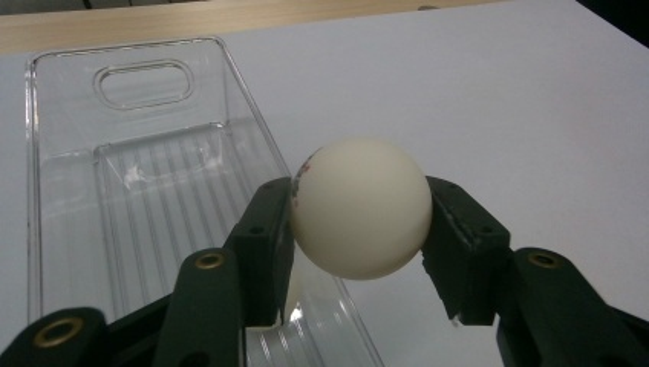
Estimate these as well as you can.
**What depth does the camera see point (463, 182) at? Measure in centimeters. Use a full sentence.**
Measured from the camera, point (463, 182) is 26.7 centimeters away.

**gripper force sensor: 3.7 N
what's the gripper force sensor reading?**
the gripper force sensor reads 3.7 N.

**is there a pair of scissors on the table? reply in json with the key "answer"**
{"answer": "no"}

**Point (75, 55): how much farther than the white ball at (358, 208)? Measure in centimeters. Use a full sentence.**
Along the optical axis, point (75, 55) lies beyond the white ball at (358, 208) by 11.1 centimeters.

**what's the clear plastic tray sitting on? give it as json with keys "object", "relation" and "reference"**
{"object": "clear plastic tray", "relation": "on", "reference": "white surface"}

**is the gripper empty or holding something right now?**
it's holding a round, pale ball between its fingers.

